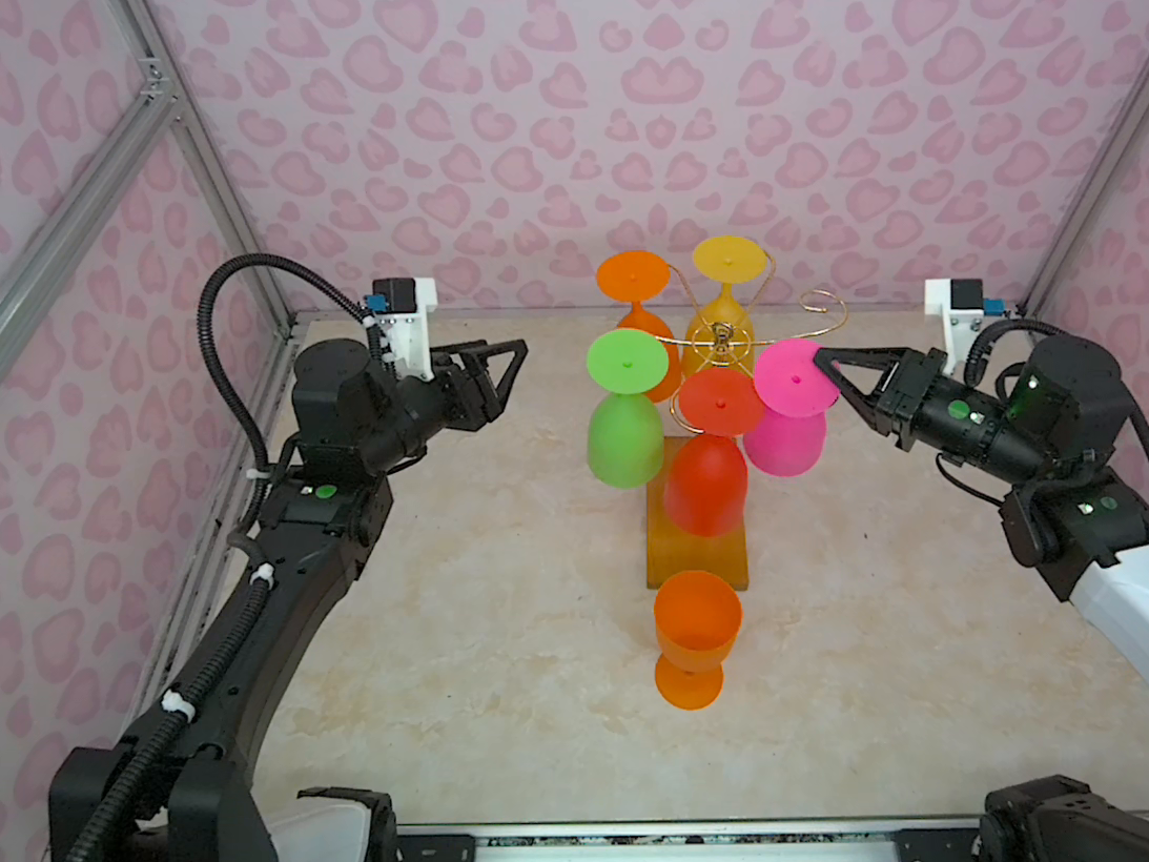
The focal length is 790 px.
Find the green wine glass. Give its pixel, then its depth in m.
(622, 424), 0.771 m
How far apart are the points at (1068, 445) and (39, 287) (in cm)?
86.3
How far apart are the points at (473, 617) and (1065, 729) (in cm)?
65.6
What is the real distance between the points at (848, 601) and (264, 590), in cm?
66.8
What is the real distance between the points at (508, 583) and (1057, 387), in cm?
64.2
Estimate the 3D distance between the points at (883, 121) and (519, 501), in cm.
68.2
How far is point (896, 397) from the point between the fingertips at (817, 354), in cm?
9.7
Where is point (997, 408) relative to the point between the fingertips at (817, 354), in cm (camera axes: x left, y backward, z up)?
-12.0, 8.0, -4.4
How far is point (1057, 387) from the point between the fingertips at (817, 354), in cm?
20.3
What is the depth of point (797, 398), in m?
0.675
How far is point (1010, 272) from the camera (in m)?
1.223
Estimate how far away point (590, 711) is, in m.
0.850
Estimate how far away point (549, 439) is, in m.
1.082
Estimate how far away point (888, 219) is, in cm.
114.8
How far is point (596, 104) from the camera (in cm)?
100.2
